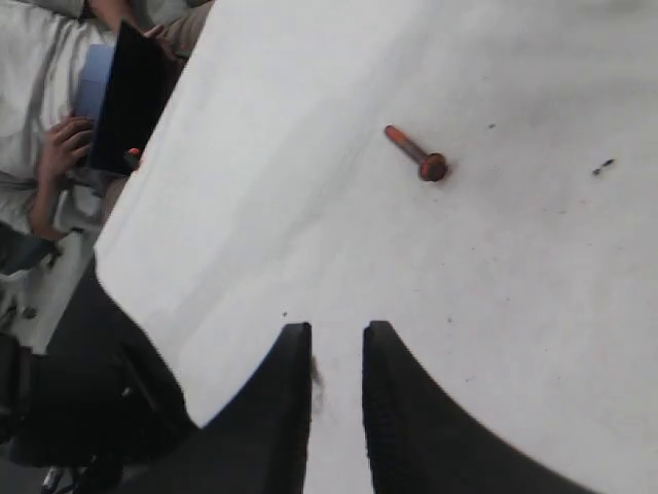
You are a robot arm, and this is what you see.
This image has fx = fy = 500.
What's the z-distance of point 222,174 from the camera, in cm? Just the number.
57.3
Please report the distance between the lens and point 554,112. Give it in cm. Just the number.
30.7
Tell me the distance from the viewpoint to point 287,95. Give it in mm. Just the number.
531
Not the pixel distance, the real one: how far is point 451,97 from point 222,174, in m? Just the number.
0.296
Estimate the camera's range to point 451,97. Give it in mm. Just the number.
369
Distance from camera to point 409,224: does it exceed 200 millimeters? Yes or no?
Yes
